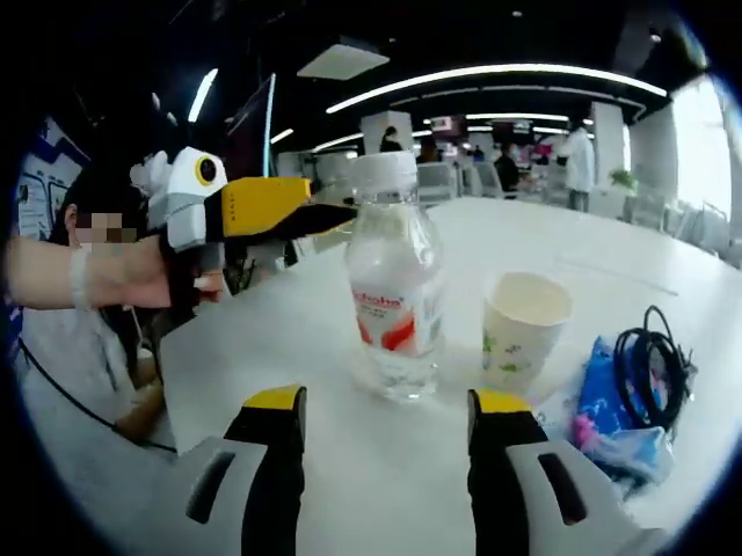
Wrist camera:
Which way would a fan aimed from the bottle at [392, 254] at the white paper cup push the air, right or left as seen by the camera?

Right

In image coordinates where x increases rightward, what sign, positive or negative, does the horizontal displacement from the white paper cup to the bottle at [392, 254] have?

Negative

